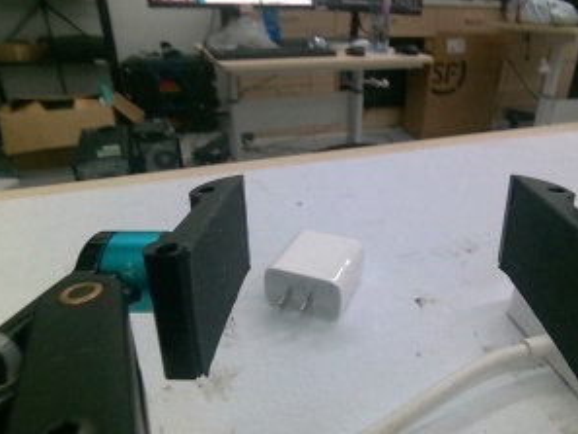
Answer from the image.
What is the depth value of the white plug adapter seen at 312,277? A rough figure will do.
Approximately 23 cm.
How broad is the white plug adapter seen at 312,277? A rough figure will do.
Maybe 5 cm.
